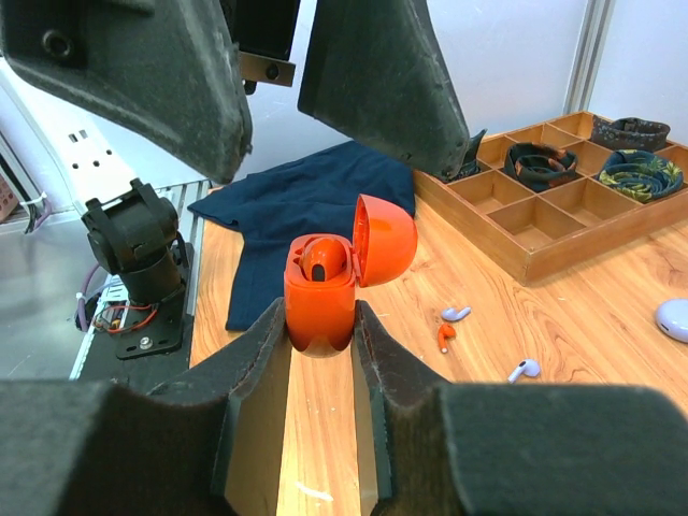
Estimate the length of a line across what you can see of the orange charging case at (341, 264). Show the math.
Actual span ≈ 4.6 cm
Opposite edges: (289, 333), (389, 202)
Apparent span = √((389 - 289)² + (333 - 202)²) = 165 px
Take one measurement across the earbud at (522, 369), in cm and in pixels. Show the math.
Actual span ≈ 2.6 cm
Opposite edges: (512, 373), (539, 365)
Apparent span = √((539 - 512)² + (373 - 365)²) = 28 px
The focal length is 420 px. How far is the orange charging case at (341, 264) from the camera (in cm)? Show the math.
Depth = focal length × actual span / apparent span = 420 × 4.6 / 165 = 11.7 cm
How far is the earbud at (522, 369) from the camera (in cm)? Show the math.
Depth = focal length × actual span / apparent span = 420 × 2.6 / 28 = 39.0 cm
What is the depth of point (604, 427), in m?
0.032
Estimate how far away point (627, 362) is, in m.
0.387
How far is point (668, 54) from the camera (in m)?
0.621
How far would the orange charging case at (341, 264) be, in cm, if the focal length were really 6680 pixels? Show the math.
Depth = focal length × actual span / apparent span = 6680 × 4.6 / 165 = 186.2 cm
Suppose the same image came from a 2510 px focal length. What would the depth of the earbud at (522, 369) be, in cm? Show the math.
Depth = focal length × actual span / apparent span = 2510 × 2.6 / 28 = 233.1 cm
